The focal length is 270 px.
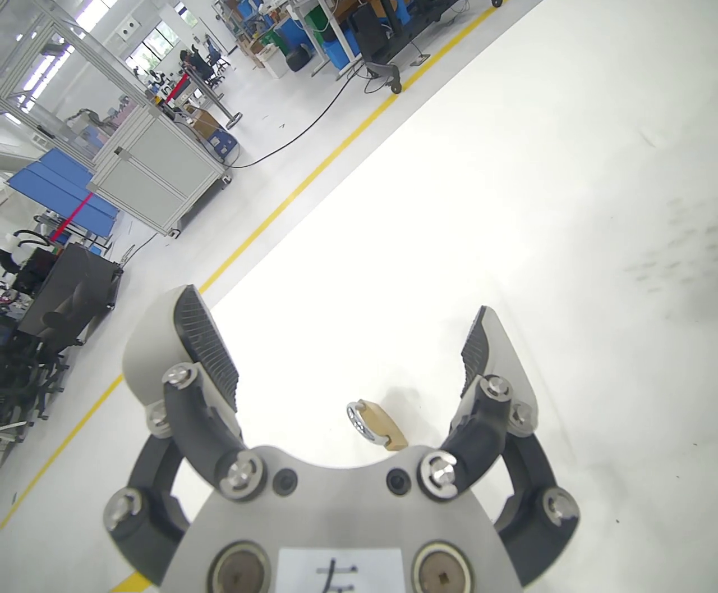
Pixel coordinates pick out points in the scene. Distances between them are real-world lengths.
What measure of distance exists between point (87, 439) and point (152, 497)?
3.050m

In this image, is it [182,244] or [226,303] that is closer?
[226,303]

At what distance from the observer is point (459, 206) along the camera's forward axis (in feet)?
0.967

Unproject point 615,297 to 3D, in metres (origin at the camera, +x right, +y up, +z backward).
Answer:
(0.197, -0.001, -0.187)

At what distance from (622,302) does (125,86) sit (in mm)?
3224

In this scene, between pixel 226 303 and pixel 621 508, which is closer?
pixel 621 508

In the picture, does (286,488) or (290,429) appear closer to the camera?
(286,488)

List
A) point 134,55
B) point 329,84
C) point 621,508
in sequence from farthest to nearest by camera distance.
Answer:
point 134,55, point 329,84, point 621,508

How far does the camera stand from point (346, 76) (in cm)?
242.0

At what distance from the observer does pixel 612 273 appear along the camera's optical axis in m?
0.194

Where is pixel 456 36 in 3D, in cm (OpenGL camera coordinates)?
(74.8, 180.3, -173.7)

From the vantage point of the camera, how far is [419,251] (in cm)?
29.8

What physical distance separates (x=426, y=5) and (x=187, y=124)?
2.514 metres

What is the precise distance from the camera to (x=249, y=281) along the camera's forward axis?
449 mm

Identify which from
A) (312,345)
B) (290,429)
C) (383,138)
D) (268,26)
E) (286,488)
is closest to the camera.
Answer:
(286,488)

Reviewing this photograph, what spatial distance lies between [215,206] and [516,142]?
113.65 inches

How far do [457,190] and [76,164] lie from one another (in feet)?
24.033

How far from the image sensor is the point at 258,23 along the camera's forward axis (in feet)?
13.779

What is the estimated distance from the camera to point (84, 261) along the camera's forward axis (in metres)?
2.921

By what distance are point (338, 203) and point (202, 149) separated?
2.878m

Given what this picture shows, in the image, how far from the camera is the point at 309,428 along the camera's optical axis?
10.83 inches

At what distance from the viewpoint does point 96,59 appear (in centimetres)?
182.5

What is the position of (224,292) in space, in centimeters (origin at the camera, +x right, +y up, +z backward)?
(-85.8, 2.7, -182.8)
